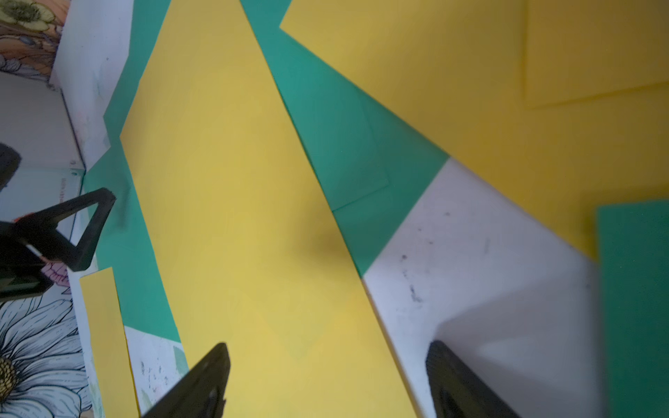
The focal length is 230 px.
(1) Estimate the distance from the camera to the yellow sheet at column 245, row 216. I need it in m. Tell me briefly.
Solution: Estimated at 0.157m.
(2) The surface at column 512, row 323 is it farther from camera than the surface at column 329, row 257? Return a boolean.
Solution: False
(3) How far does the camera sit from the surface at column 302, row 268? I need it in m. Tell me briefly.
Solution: Close to 0.135m.
